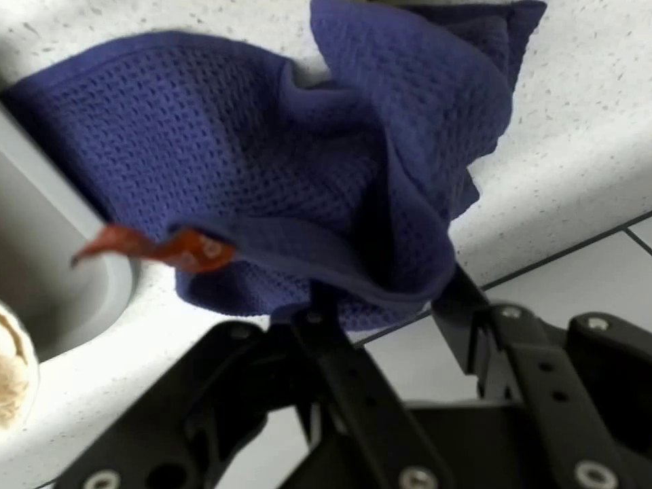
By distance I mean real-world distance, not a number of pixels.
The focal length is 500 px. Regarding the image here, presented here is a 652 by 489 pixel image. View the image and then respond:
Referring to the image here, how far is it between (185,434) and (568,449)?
62mm

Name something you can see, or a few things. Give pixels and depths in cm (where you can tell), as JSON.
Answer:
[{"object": "orange tag", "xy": [202, 252]}, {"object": "speckled white table", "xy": [610, 75], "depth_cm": 26.5}]

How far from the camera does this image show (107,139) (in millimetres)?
198

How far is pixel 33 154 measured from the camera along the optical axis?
0.605 ft

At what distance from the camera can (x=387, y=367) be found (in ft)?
1.121

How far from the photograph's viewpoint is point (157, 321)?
0.954ft

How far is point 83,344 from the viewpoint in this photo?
0.935 ft

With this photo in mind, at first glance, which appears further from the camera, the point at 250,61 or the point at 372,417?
the point at 250,61

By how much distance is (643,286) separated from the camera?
32.8 centimetres

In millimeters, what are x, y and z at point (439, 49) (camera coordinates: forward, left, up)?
(153, -34, 59)

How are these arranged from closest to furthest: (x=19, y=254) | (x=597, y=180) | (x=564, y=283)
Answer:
(x=19, y=254) → (x=597, y=180) → (x=564, y=283)

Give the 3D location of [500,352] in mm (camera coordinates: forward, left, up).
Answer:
(108, -37, -23)

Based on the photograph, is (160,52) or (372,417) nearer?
(372,417)

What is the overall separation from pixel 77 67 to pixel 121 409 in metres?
0.247

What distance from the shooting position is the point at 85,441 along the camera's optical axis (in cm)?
35.2

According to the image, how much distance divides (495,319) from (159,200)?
14.4 cm

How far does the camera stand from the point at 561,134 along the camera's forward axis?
28.4 cm

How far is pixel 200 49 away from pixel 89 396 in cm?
24.5
